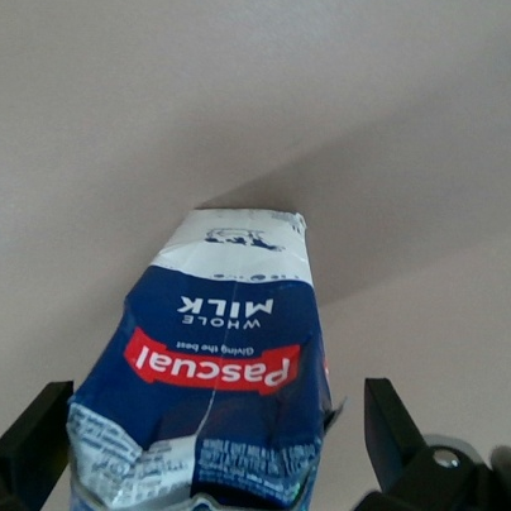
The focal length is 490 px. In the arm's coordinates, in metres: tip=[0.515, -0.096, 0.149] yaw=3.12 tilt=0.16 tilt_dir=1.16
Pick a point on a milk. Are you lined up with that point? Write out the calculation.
Milk: pixel (218, 371)
Spot straight below the gripper: (247, 239)
Error right in the image ≈ 0.002 m
Error up in the image ≈ 0.016 m, after correcting for the viewing angle (in raw pixels, the point is below the landing spot)
Image right, in the arm's axes = (cos(yaw), sin(yaw)) = (cos(3.12), sin(3.12)) = (-1.000, 0.022)
Image up, in the arm's axes = (-sin(yaw), cos(yaw)) = (-0.022, -1.000)
Move = error right × image right + error up × image up = 0.002 × (-1.000, 0.022) + 0.016 × (-0.022, -1.000) = (-0.002, -0.016) m
New position = tip + move = (0.515, -0.096) + (-0.002, -0.016) = (0.513, -0.112) m
Length of the move = √((-0.002)² + (-0.016)²) = 0.016 m
Lined up (within 0.02 m)? 0.016 < 0.02, so yes
